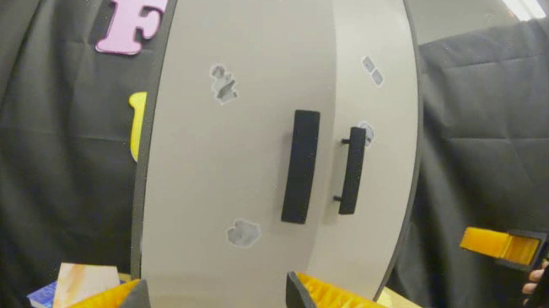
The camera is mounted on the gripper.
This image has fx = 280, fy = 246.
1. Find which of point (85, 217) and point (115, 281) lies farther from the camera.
Point (85, 217).
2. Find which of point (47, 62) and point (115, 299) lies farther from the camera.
Point (47, 62).
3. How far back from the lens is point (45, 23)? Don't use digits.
Sixty-four centimetres.
